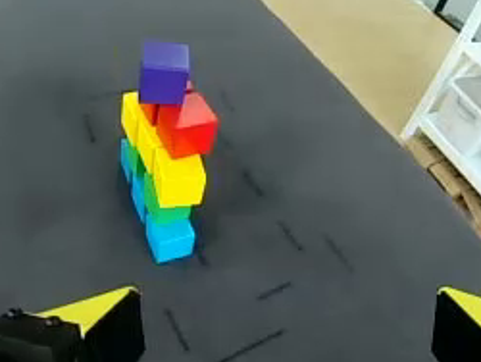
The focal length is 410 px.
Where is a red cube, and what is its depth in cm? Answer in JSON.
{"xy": [189, 126], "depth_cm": 25.1}
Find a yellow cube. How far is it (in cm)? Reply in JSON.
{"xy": [177, 176], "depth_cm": 26.3}
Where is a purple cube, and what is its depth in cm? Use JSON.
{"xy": [164, 60], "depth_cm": 23.9}
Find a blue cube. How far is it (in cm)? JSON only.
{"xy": [172, 241], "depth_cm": 29.0}
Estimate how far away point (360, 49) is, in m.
2.344
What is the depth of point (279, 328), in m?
0.294
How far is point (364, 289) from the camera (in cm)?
34.4
